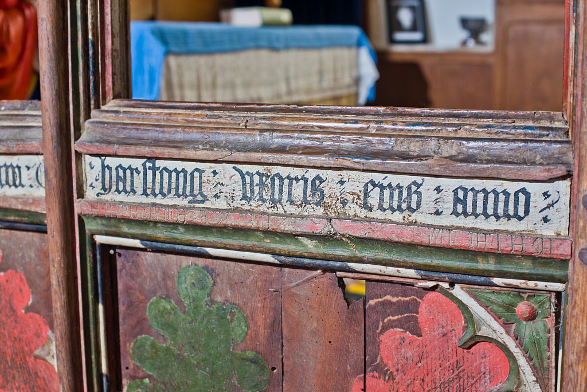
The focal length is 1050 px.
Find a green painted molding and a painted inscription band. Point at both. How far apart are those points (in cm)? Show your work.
Green painted molding: at (337, 248), depth: about 122.9 cm
Painted inscription band: at (335, 194), depth: about 121.8 cm
Gap across the image: about 6.3 cm
Depth gap = 122.9 - 121.8 = 1.1 cm
Distance = sqrt(gap across the image^2 + depth gap^2) = sqrt(6.3^2 + 1.1^2) = 6.4 cm
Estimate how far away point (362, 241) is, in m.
1.22
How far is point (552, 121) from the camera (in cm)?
115.6
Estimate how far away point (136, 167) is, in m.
1.31
